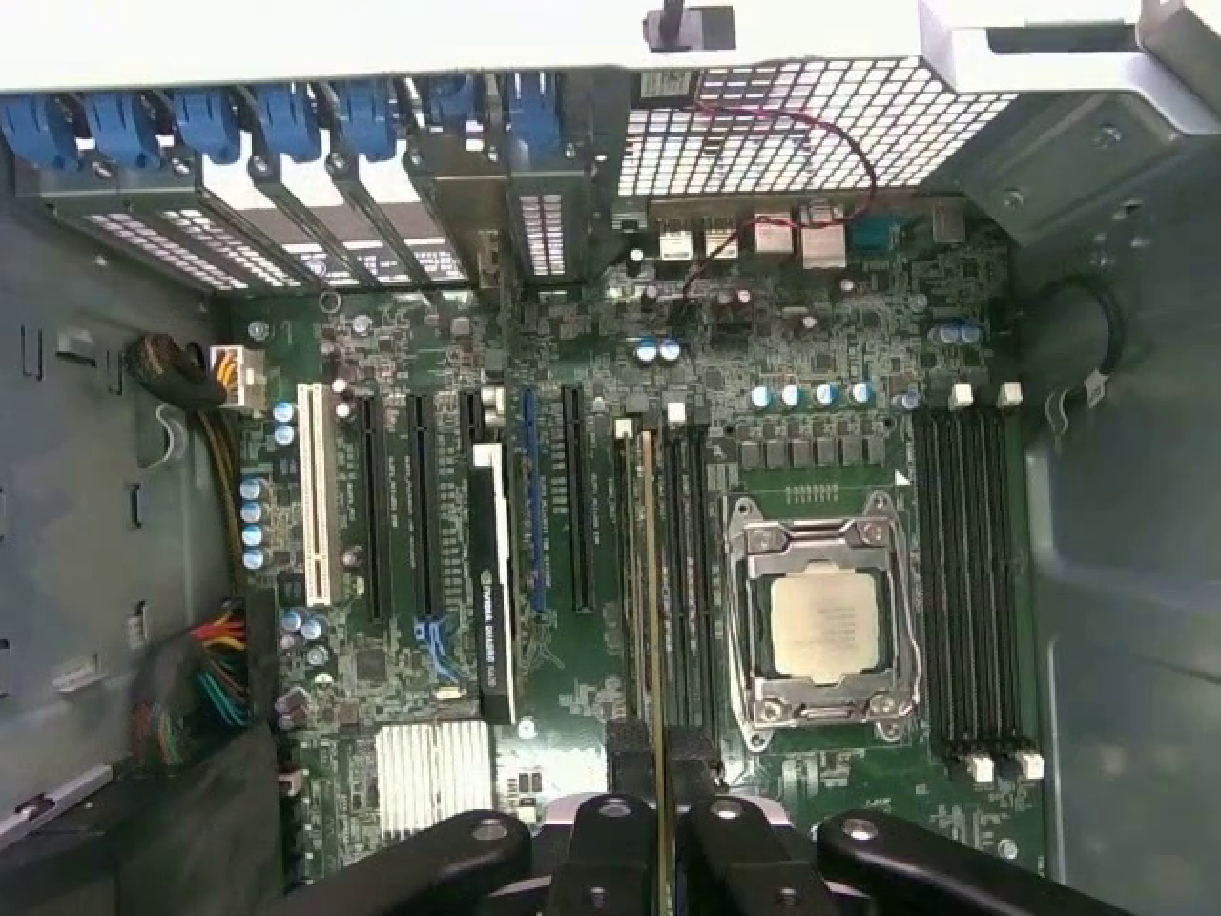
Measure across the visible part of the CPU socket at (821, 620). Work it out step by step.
Actual size ≈ 8.2 cm
Endpoints: (815, 520), (829, 723)
Size in the image = √((829 - 815)² + (723 - 520)²) = 203 px
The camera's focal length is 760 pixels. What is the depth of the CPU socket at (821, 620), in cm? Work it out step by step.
Depth = focal length · actual size / size in the image = 760 · 8.2 / 203 = 30.7 cm
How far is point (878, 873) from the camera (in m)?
0.101
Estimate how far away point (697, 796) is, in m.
0.126
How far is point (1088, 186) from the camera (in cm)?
22.3
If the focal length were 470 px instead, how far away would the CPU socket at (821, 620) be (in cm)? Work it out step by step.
Depth = focal length · actual size / size in the image = 470 · 8.2 / 203 = 19.0 cm
